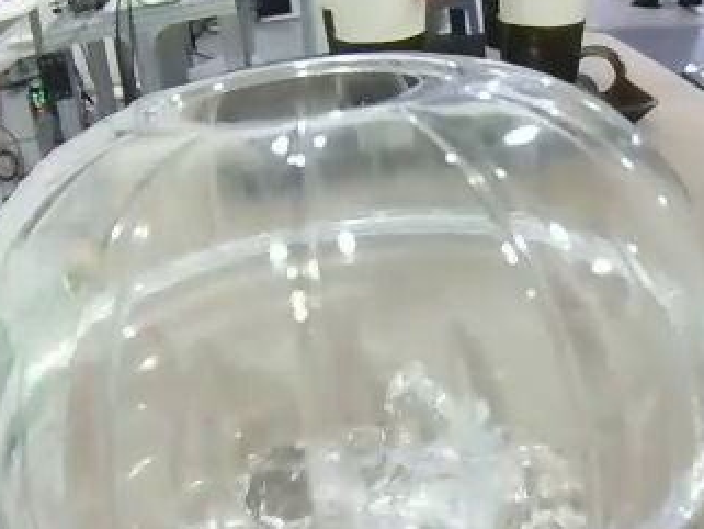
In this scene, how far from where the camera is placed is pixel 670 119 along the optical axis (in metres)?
0.693

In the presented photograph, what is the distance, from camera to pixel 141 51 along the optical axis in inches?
90.89

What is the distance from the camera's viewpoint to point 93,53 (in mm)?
2421

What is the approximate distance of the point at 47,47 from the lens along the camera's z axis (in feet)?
7.475

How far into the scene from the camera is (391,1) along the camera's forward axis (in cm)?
60.6

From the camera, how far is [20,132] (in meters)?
2.995
